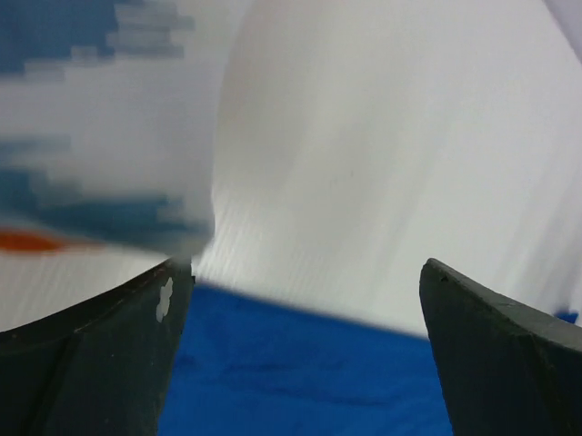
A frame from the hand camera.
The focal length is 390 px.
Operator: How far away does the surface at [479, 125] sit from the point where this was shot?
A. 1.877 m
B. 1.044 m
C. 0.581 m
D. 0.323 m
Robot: D
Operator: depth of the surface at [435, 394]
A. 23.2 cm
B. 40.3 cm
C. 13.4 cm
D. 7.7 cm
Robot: B
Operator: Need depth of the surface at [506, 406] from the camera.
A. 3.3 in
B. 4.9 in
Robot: A
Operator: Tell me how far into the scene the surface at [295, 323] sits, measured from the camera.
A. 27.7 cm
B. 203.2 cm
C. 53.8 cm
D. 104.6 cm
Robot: A
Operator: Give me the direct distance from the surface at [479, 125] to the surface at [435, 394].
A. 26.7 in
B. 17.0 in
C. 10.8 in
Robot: C
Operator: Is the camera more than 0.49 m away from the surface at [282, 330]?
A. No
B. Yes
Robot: A
